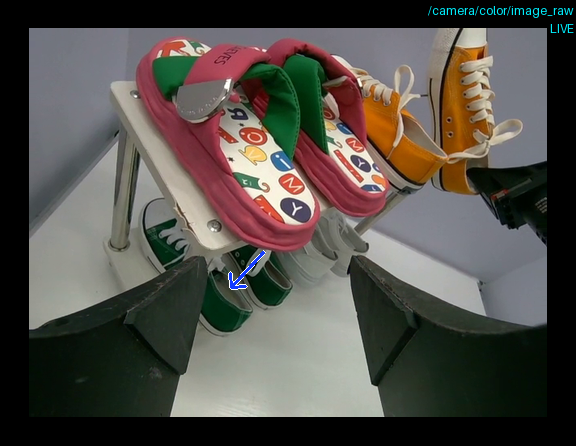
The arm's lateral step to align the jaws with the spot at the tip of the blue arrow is 8.4 centimeters left.
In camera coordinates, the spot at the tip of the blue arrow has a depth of 48.7 centimeters.
